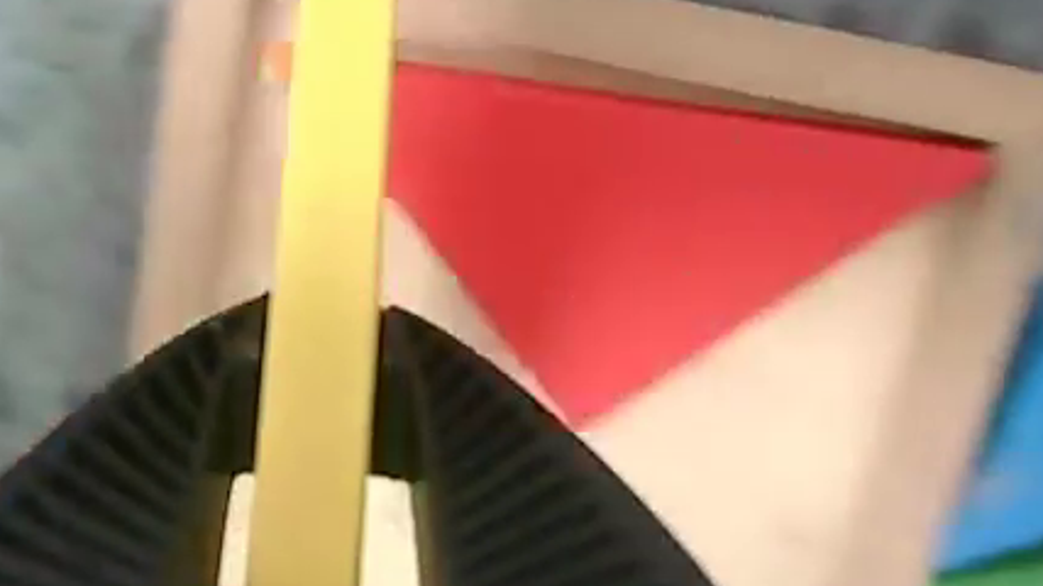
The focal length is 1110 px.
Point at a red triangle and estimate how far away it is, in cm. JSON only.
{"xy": [626, 230], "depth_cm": 15.8}
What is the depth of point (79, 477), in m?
0.094
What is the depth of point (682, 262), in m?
0.157
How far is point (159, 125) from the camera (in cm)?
16.8
